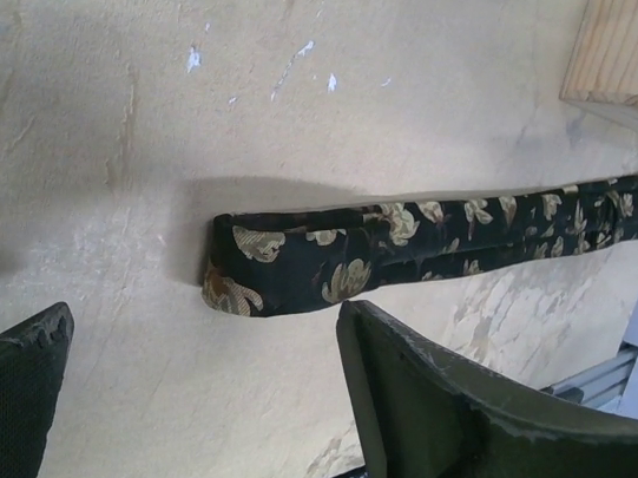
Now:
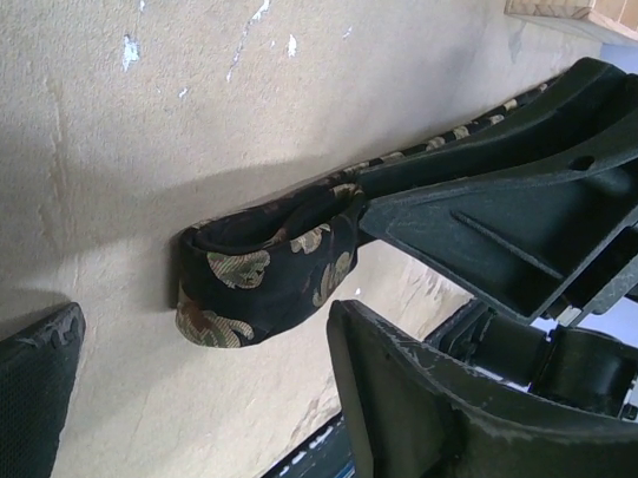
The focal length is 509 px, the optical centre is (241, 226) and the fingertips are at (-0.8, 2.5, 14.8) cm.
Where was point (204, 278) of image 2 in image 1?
[227, 247]
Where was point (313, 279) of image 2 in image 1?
[323, 271]
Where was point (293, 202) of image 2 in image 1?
[320, 214]
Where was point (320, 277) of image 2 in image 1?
[331, 273]
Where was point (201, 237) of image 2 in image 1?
[232, 219]
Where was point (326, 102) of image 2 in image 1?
[362, 138]
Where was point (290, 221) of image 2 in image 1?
[312, 223]
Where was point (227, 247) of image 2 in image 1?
[251, 225]
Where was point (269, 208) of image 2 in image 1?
[298, 215]
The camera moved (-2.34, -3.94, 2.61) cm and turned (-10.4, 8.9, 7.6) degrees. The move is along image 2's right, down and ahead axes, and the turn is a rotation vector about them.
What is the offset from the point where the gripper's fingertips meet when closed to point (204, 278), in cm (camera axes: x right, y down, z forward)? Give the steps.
Same point in image 1: (227, 247)
Lens distortion: small
Corrected for the turn = (227, 247) rotated by (10.4, -8.9, -7.6) degrees = (143, 161)
Parallax in y = 161 - 278 = -117 px
Pixels from centre = 161 - 226 = -65 px
Depth = (focal length * move down - pixels from centre * move ahead) / parallax = (509 * (-3.94) - (-65) * 2.61) / (-117) = (-2005.46 - (-169.65)) / (-117) = -1835.81 / (-117) = 15.7 cm
Right of the camera = (x - centre x) * depth / focal length = (204 - 241) * 15.7 / 509 = -1.1 cm
Down from the camera = (y - centre y) * depth / focal length = (278 - 226) * 15.7 / 509 = 1.6 cm
From the fingertips = (right, down, depth) - fingertips = (-1.1, 1.6, 15.7) - (-0.8, 2.5, 14.8) = (-0.3, -0.9, 0.9) cm
Would closing now pinch that exact spot? maybe
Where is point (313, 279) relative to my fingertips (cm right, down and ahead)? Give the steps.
Same point in image 1: (323, 271)
Lens distortion: small
Corrected for the turn = (323, 271) rotated by (10.4, -8.9, -7.6) degrees = (242, 173)
Parallax in y = 173 - 279 = -106 px
Pixels from centre = 173 - 226 = -53 px
Depth = (focal length * move down - pixels from centre * move ahead) / parallax = (509 * (-3.94) - (-53) * 2.61) / (-106) = (-2005.46 - (-138.33)) / (-106) = -1867.13 / (-106) = 17.6 cm
Right of the camera = (x - centre x) * depth / focal length = (313 - 241) * 17.6 / 509 = 2.5 cm
Down from the camera = (y - centre y) * depth / focal length = (279 - 226) * 17.6 / 509 = 1.8 cm
From the fingertips = (right, down, depth) - fingertips = (2.5, 1.8, 17.6) - (-0.8, 2.5, 14.8) = (3.3, -0.7, 2.8) cm
Would closing now pinch that exact spot? no
